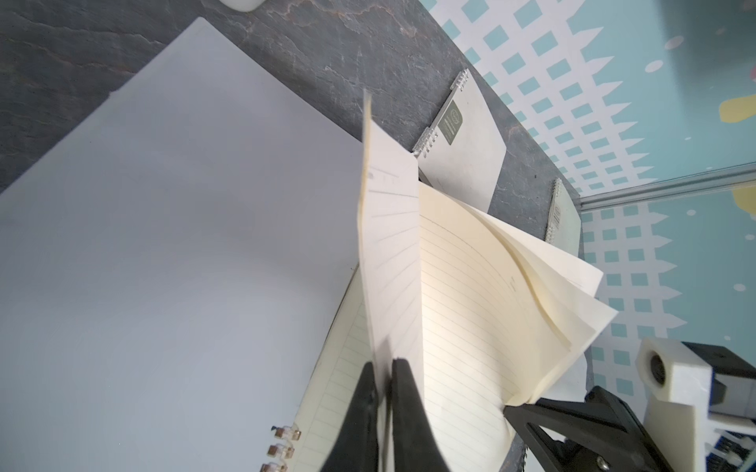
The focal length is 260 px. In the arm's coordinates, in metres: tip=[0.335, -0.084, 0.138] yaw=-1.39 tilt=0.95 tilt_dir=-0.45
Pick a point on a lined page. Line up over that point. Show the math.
Lined page: pixel (345, 354)
Spot straight below the gripper: (271, 339)
Error right in the image: about 0.061 m
Error up in the image: about -0.016 m
Image right, in the arm's axes = (cos(yaw), sin(yaw)) = (cos(-1.39), sin(-1.39)) = (0.180, -0.984)
Image up, in the arm's axes = (-sin(yaw), cos(yaw)) = (0.984, 0.180)
Move = error right * image right + error up * image up = 0.061 * (0.180, -0.984) + (-0.016) * (0.984, 0.180) = (-0.005, -0.063) m
New position = tip + move = (0.335, -0.084) + (-0.005, -0.063) = (0.330, -0.147) m
Length of the move = sqrt((-0.005)^2 + (-0.063)^2) = 0.063 m
Already lined up (within 0.02 m)? 0.063 >= 0.02, so no
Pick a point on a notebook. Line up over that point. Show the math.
Notebook: pixel (460, 148)
Spot straight below the gripper: (271, 339)
Error right in the image: about 0.224 m
Error up in the image: about 0.214 m
Image right, in the arm's axes = (cos(yaw), sin(yaw)) = (cos(-1.39), sin(-1.39)) = (0.180, -0.984)
Image up, in the arm's axes = (-sin(yaw), cos(yaw)) = (0.984, 0.180)
Move = error right * image right + error up * image up = 0.224 * (0.180, -0.984) + 0.214 * (0.984, 0.180) = (0.251, -0.182) m
New position = tip + move = (0.335, -0.084) + (0.251, -0.182) = (0.586, -0.266) m
Length of the move = sqrt(0.251^2 + (-0.182)^2) = 0.310 m
Already lined up (within 0.02 m)? 0.310 >= 0.02, so no
